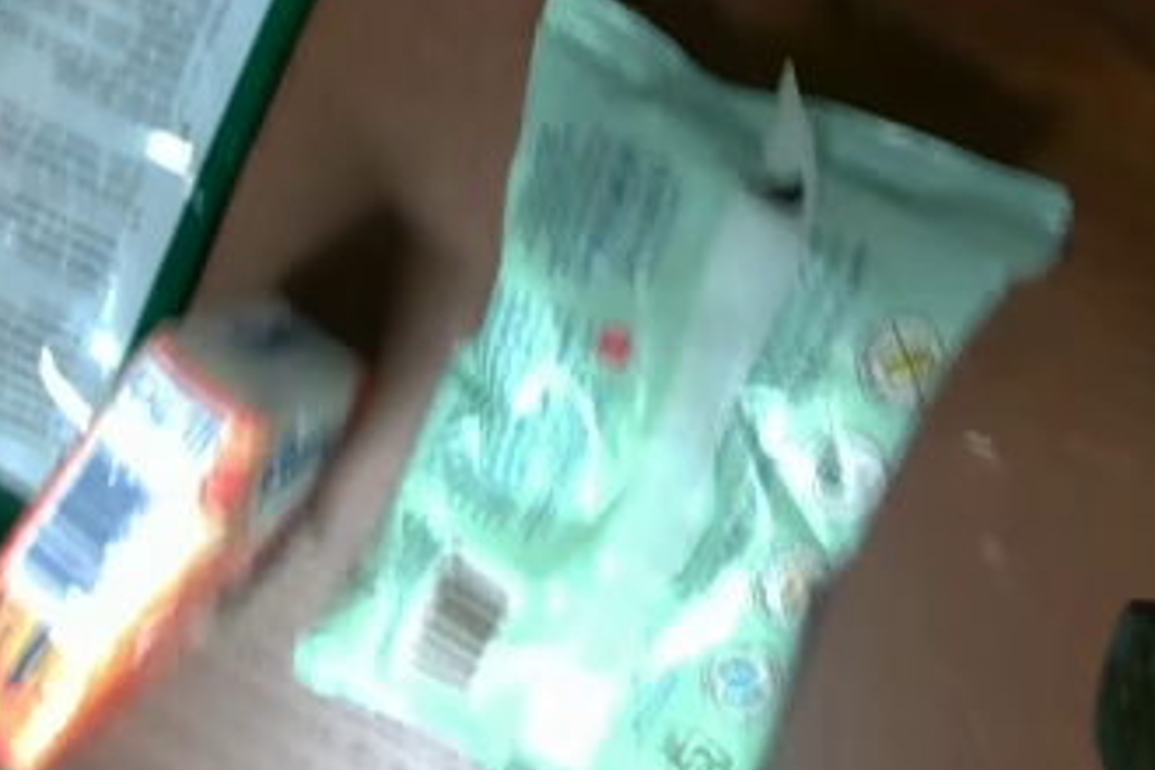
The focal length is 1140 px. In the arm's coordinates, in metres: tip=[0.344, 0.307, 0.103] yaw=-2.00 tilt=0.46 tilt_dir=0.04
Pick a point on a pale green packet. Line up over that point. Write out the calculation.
Pale green packet: pixel (691, 481)
Going straight down, the gripper lands at: (626, 512)
Offset right in the image ≈ 0.010 m
Offset up in the image ≈ 0.006 m
Image right, in the arm's axes = (cos(yaw), sin(yaw)) = (cos(-2.00), sin(-2.00)) = (-0.416, -0.909)
Image up, in the arm's axes = (-sin(yaw), cos(yaw)) = (0.909, -0.416)
Move = offset right · image right + offset up · image up = 0.010 · (-0.416, -0.909) + 0.006 · (0.909, -0.416) = (0.001, -0.012) m
New position = tip + move = (0.344, 0.307) + (0.001, -0.012) = (0.345, 0.295) m
Distance to move = √(0.001² + (-0.012)²) = 0.012 m
Lined up already (within 0.02 m)? 0.012 < 0.02, so yes
